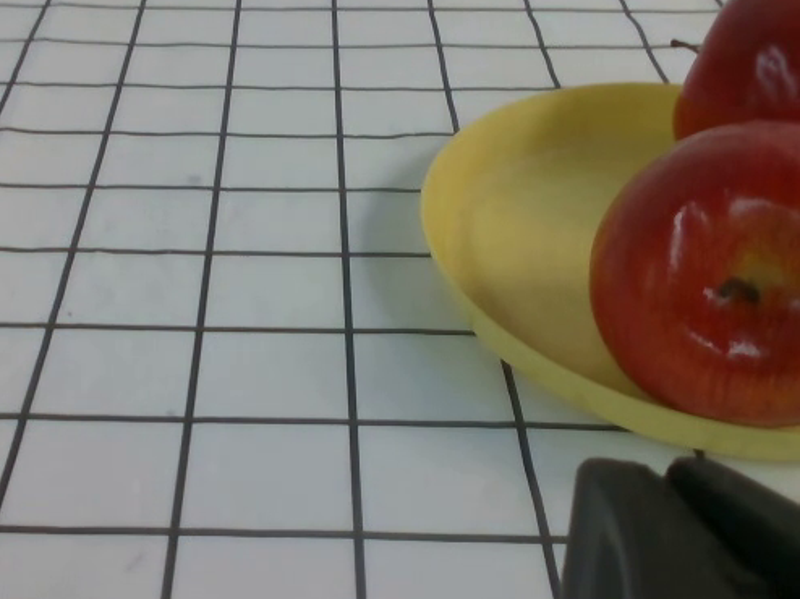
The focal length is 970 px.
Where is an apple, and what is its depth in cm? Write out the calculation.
Pixel: (693, 279)
Opposite edges: (694, 136), (694, 413)
Apparent size = 413 − 136 = 277 px
Real size ≈ 7.3 cm
Depth = focal length × real size / apparent size = 970 × 7.3 / 277 = 25.6 cm
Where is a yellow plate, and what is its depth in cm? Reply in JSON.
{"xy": [517, 191], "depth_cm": 36.9}
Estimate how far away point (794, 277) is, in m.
0.240
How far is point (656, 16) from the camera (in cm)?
47.9
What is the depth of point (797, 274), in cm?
23.9
